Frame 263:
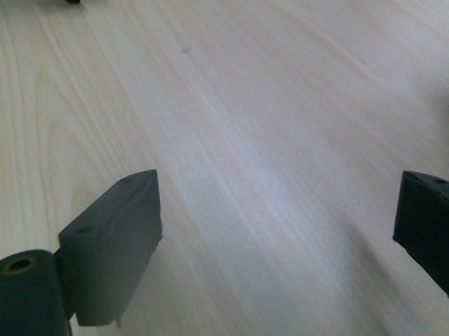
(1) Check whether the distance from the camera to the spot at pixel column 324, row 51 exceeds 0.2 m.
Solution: No.
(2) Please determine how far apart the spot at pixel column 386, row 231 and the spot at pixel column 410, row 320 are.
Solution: The distance from the spot at pixel column 386, row 231 to the spot at pixel column 410, row 320 is 0.032 m.
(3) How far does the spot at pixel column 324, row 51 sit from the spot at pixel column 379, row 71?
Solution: The spot at pixel column 379, row 71 and the spot at pixel column 324, row 51 are 0.033 m apart.
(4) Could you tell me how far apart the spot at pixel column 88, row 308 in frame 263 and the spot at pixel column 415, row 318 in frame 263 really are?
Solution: The actual distance between the spot at pixel column 88, row 308 in frame 263 and the spot at pixel column 415, row 318 in frame 263 is close to 0.102 m.
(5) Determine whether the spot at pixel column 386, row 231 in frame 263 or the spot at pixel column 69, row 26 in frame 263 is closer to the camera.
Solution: In the comparison between the spot at pixel column 386, row 231 in frame 263 and the spot at pixel column 69, row 26 in frame 263, the closer to the camera is the spot at pixel column 386, row 231 in frame 263.
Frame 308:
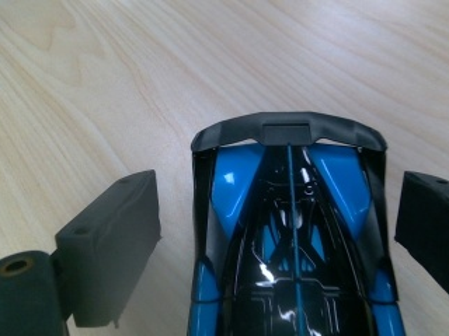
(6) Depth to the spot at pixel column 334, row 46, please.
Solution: Looking through the camera, the spot at pixel column 334, row 46 is about 0.175 m away.
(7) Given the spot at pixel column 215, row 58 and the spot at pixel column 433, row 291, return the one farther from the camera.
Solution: Of the spot at pixel column 215, row 58 and the spot at pixel column 433, row 291, the more remote from the camera is the spot at pixel column 215, row 58.
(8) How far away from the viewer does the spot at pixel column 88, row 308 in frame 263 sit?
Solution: Looking through the camera, the spot at pixel column 88, row 308 in frame 263 is about 0.066 m away.
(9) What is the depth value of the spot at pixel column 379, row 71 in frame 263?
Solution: Seen from the camera, the spot at pixel column 379, row 71 in frame 263 lies at a depth of 0.161 m.
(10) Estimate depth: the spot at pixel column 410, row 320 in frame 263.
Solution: As far as I can tell, the spot at pixel column 410, row 320 in frame 263 is 0.099 m from the camera.
